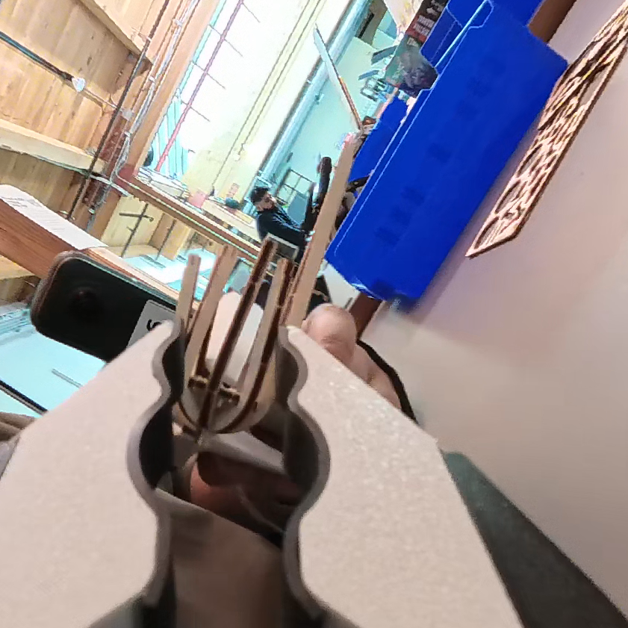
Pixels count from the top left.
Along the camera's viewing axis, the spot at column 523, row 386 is 32.8 centimeters out.
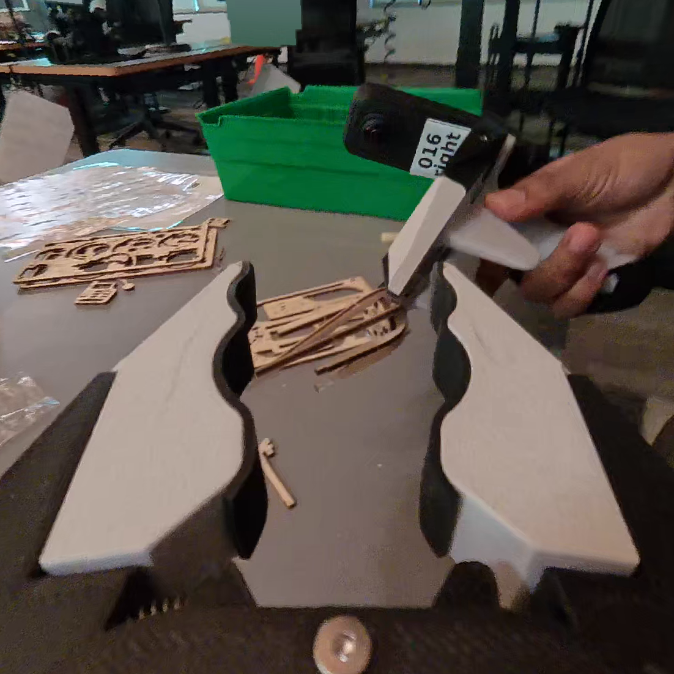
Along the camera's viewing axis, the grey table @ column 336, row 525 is 23.5 centimeters out.
